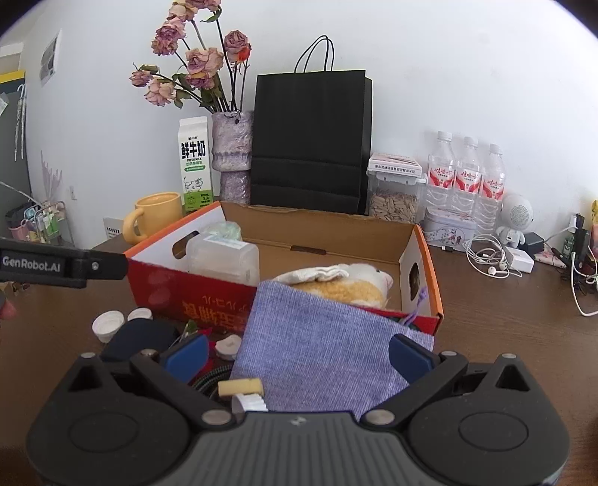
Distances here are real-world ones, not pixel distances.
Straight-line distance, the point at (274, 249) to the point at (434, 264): 27.2 centimeters.
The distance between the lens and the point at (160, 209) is 45.2 centimeters.
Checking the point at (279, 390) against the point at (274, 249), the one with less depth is the point at (279, 390).
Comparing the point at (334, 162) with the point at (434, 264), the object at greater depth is the point at (334, 162).
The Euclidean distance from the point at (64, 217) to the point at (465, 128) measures 205.8 centimeters.
